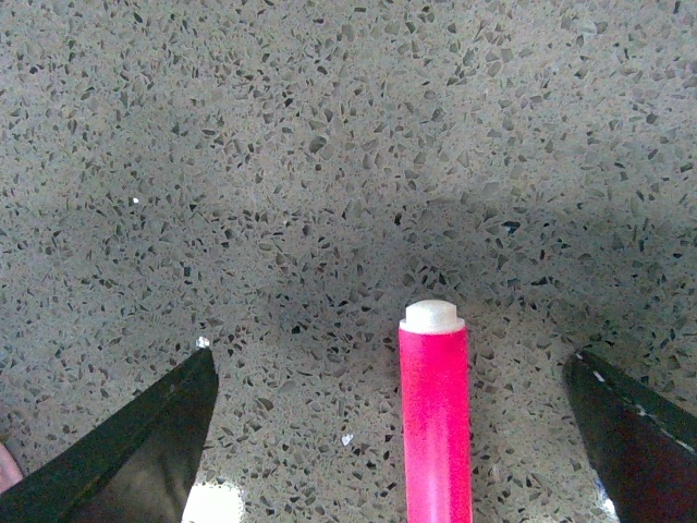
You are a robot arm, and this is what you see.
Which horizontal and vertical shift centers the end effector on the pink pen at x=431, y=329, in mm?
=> 11 mm to the right / 9 mm up.
